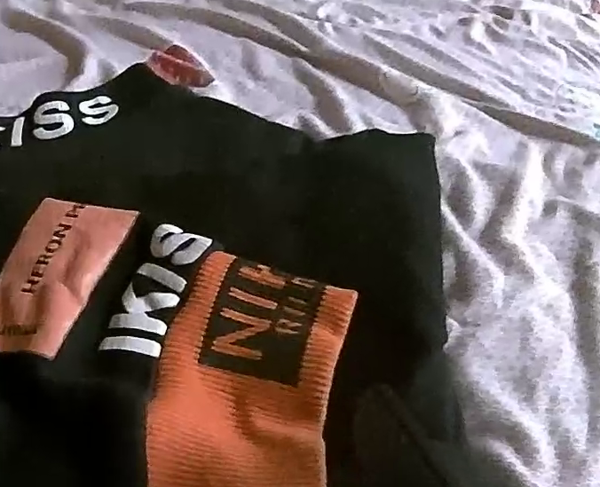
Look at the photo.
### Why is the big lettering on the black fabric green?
It isn't green, it's white.

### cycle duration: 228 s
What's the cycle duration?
The cycle duration is 228 s.

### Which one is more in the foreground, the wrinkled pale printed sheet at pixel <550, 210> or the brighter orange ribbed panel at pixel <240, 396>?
the brighter orange ribbed panel

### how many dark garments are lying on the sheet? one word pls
One

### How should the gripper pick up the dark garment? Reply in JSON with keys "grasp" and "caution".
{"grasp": "pinch a folded edge of the fabric and lift slowly", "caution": "avoid catching the sheet underneath"}

